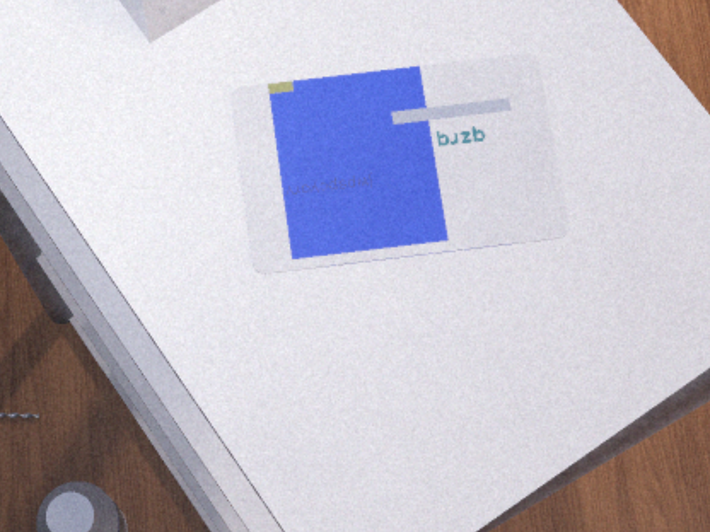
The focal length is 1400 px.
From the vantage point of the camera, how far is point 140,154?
15.07 inches

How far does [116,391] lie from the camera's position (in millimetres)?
991

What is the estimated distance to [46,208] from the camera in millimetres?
538

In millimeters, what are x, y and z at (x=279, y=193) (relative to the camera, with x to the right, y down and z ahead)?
(-21, -20, 381)

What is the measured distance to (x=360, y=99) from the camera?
39.1 cm

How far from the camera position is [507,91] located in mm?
394

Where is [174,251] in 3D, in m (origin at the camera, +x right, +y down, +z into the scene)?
(-0.048, -0.004, 0.376)

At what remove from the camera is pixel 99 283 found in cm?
53.1

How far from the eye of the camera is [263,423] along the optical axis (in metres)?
0.364

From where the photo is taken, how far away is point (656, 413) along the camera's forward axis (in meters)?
0.535

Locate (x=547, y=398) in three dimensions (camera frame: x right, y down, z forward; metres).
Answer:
(0.050, 0.035, 0.371)

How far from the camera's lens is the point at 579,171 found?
390 mm
